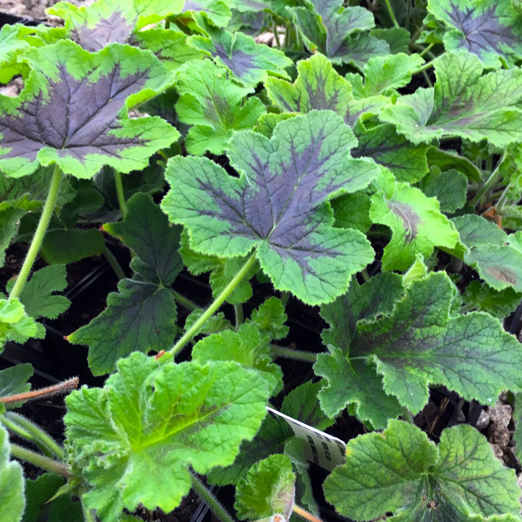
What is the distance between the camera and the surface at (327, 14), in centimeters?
49.3

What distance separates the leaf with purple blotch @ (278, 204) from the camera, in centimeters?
33.2

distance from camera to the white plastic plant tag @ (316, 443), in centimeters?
33.1

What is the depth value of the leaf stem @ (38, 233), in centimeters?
33.9

